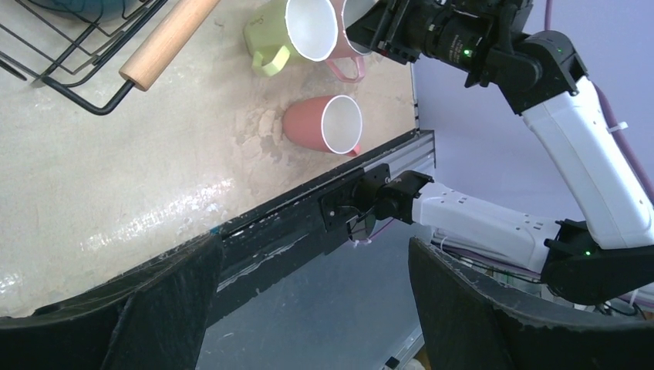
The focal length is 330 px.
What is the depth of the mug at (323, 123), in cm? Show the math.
Real size ≈ 12.3 cm
Edges: (282, 119), (362, 127)
Apparent size = sqrt((362 - 282)^2 + (127 - 119)^2) = 80 px
Depth = focal length * real size / apparent size = 330 * 12.3 / 80 = 50.7 cm
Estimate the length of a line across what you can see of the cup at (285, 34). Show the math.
Real size ≈ 12.1 cm
Edges: (247, 44), (337, 21)
Apparent size = sqrt((337 - 247)^2 + (44 - 21)^2) = 93 px
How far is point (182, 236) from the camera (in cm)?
43.5
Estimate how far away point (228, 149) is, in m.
0.463
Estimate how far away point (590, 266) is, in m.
0.368
